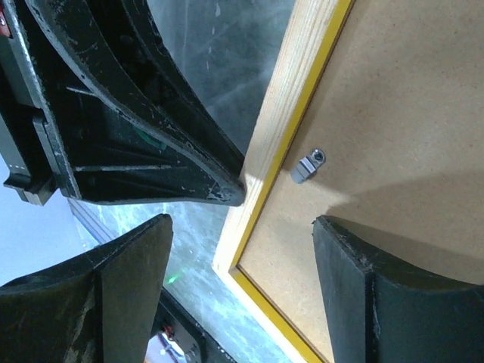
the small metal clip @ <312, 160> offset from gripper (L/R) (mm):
right: 30
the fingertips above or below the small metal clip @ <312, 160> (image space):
below
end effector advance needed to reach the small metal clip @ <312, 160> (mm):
16
